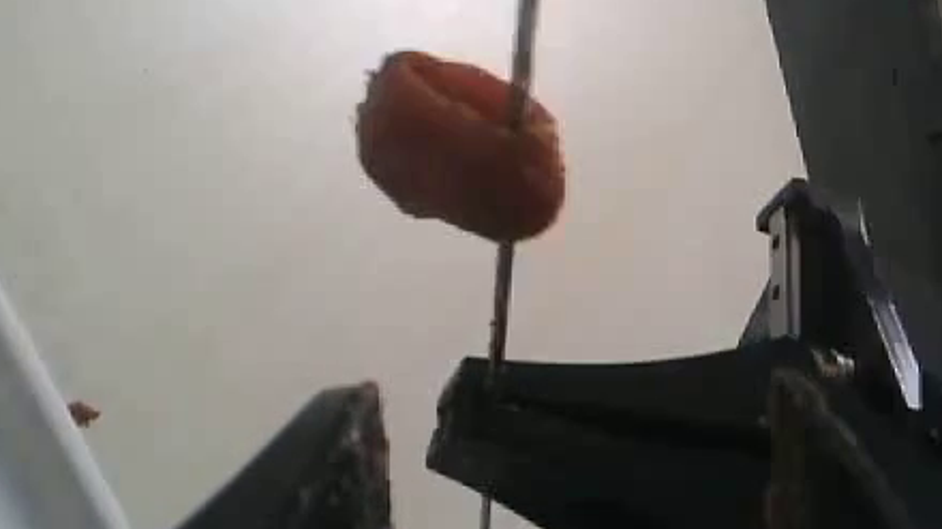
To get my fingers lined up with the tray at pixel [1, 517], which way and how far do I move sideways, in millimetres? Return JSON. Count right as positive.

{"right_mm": -151}

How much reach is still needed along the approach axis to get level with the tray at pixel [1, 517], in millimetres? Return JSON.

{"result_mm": 133}

